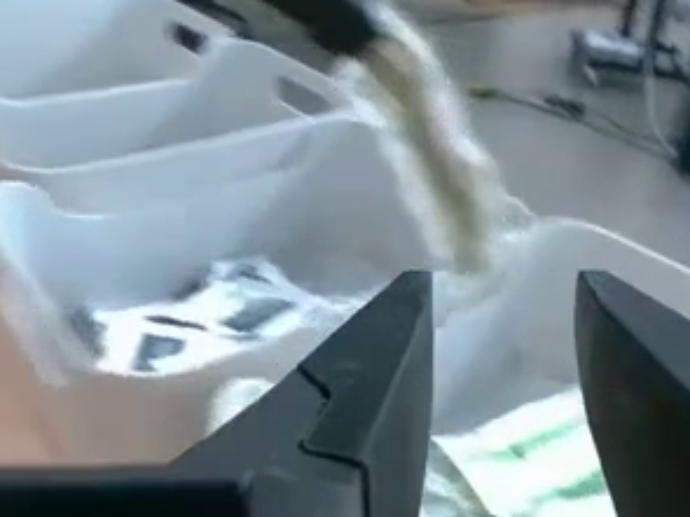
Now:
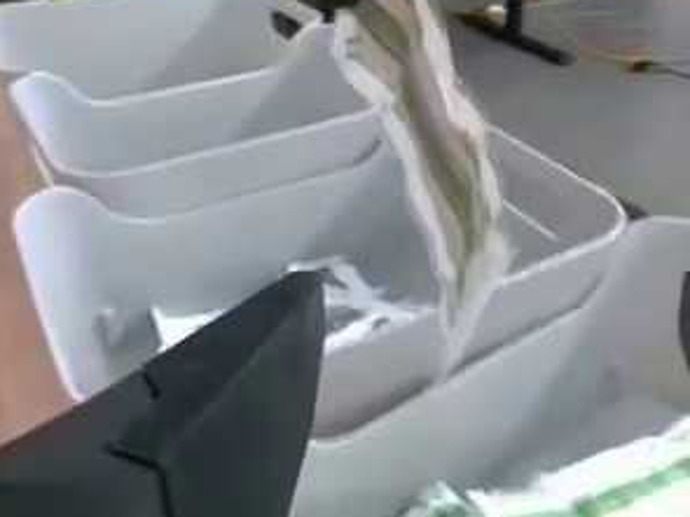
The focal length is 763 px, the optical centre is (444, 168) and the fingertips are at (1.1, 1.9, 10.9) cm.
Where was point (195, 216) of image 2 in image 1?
[132, 214]
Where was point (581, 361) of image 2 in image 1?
[496, 343]
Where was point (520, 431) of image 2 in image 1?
[454, 394]
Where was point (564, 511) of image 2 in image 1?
[503, 450]
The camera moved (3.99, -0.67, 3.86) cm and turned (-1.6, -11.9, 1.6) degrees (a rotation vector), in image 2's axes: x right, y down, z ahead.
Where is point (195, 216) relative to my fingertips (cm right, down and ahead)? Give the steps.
Same point in image 1: (132, 214)
Lens distortion: small
Corrected for the turn = (132, 214) rotated by (1.6, 11.9, -1.6) degrees = (306, 197)
Disparity in x = 306 - 195 = 111 px
Pixels from centre = 306 - 444 = -138 px
Depth = (focal length * move right - pixels from centre * move ahead) / disparity = (763 * 3.99 - (-138) * 3.86) / 111 = (3044.37 - (-532.68)) / 111 = 3577.05 / 111 = 32.2 cm
Right of the camera = (x - centre x) * depth / focal length = (195 - 444) * 32.2 / 763 = -10.5 cm
Down from the camera = (y - centre y) * depth / focal length = (216 - 168) * 32.2 / 763 = 2.0 cm
Offset = (right, down, depth) - fingertips = (-10.5, 2.0, 32.2) - (1.1, 1.9, 10.9) = (-11.6, 0.1, 21.3) cm
Is that point where the fingertips would close? no
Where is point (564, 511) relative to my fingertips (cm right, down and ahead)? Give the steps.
Same point in image 1: (503, 450)
Lens distortion: small
Corrected for the turn = (503, 450) rotated by (1.6, 11.9, -1.6) degrees = (674, 433)
Disparity in x = 674 - 564 = 110 px
Pixels from centre = 674 - 444 = 230 px
Depth = (focal length * move right - pixels from centre * move ahead) / disparity = (763 * 3.99 - 230 * 3.86) / 110 = (3044.37 - 887.8) / 110 = 2156.57 / 110 = 19.6 cm
Right of the camera = (x - centre x) * depth / focal length = (564 - 444) * 19.6 / 763 = 3.1 cm
Down from the camera = (y - centre y) * depth / focal length = (511 - 168) * 19.6 / 763 = 8.8 cm
Offset = (right, down, depth) - fingertips = (3.1, 8.8, 19.6) - (1.1, 1.9, 10.9) = (2.0, 6.9, 8.7) cm
Is that point where the fingertips would close? no
